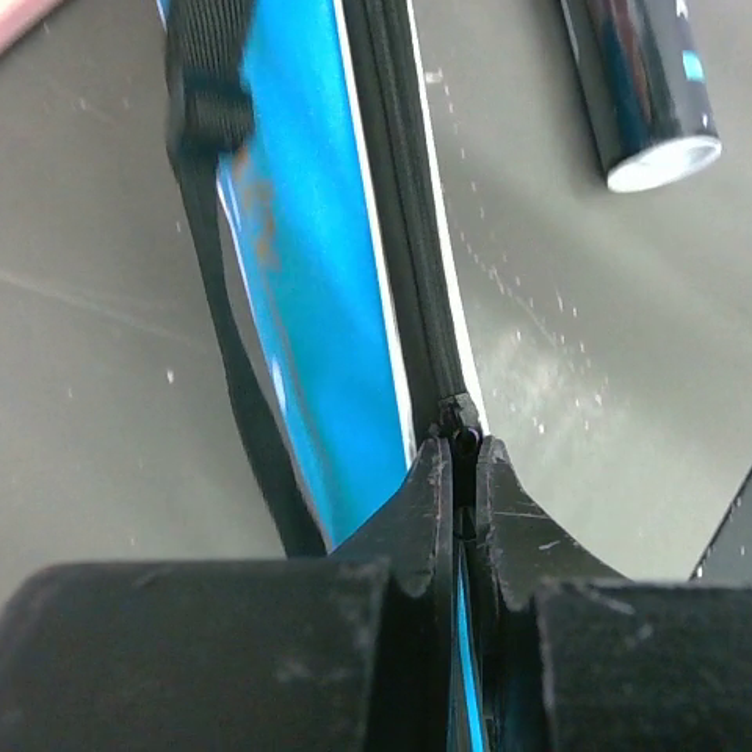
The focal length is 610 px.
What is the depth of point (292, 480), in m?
0.313
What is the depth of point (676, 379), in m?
0.391
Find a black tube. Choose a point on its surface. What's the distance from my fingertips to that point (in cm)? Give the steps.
Where the fingertips would meet: pixel (469, 456), depth ≈ 14.9 cm
Black tube: pixel (641, 79), depth ≈ 34.0 cm
Forward = object depth − fingertip depth = 34.0 − 14.9 = 19.1 cm
Right of the fingertips ≈ 9.8 cm
Down from the fingertips ≈ -18.6 cm
Distance = √(forward² + right² + down²) = √(19.1² + 9.8² + (-18.6)²) = 28.4 cm
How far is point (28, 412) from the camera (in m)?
0.299
